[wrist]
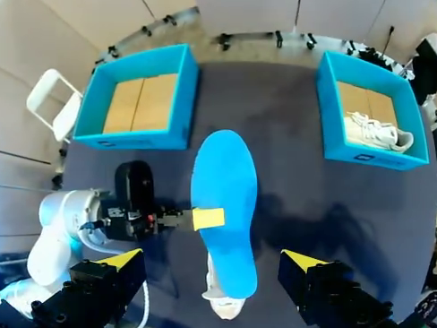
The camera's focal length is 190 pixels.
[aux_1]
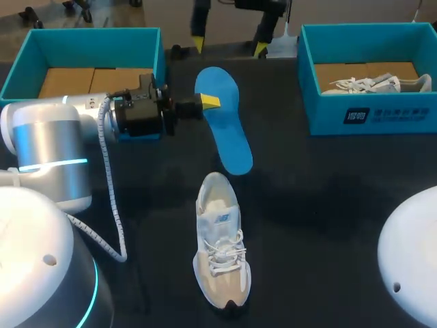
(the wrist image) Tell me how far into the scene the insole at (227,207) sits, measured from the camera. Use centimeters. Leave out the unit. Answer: 24
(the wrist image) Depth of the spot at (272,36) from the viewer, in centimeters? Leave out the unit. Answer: 152
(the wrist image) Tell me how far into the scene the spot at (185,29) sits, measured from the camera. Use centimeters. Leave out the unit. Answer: 171
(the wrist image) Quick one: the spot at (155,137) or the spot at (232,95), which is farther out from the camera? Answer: spot at (232,95)
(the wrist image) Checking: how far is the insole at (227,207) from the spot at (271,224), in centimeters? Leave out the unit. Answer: 30
